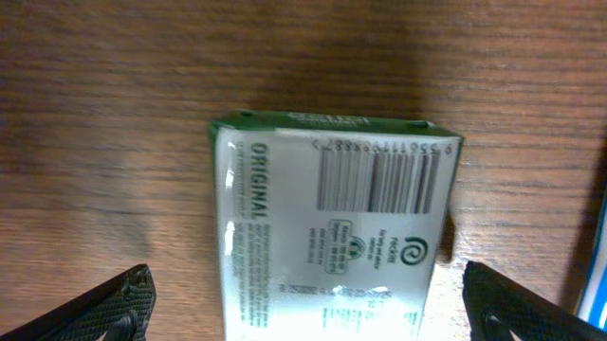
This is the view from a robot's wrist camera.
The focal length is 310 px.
The distance between the lens and the spot at 60,131 is 3.7 inches.
The 3D distance between the spot at 509,220 and the spot at 139,144 comes to 4.8 inches.
The scene depth at the spot at 508,32 is 3.3 inches.
